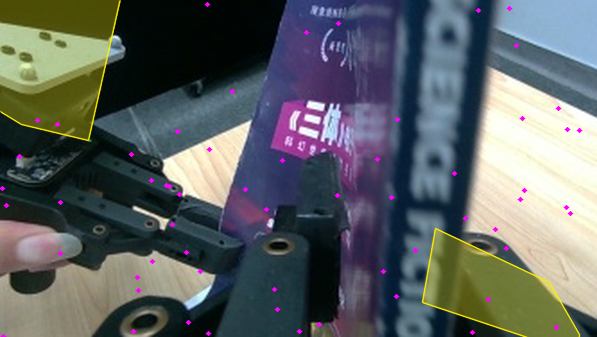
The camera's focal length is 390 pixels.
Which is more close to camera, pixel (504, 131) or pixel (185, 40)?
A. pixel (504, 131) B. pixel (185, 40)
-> A. pixel (504, 131)
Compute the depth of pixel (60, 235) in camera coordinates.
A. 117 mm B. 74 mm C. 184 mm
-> C. 184 mm
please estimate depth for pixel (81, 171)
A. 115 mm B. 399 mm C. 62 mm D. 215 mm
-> D. 215 mm
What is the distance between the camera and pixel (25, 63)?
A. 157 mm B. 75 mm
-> A. 157 mm
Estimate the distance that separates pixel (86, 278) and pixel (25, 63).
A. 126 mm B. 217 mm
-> B. 217 mm
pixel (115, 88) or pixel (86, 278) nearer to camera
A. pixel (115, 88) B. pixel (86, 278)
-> B. pixel (86, 278)
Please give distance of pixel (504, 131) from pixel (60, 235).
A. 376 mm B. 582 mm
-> A. 376 mm
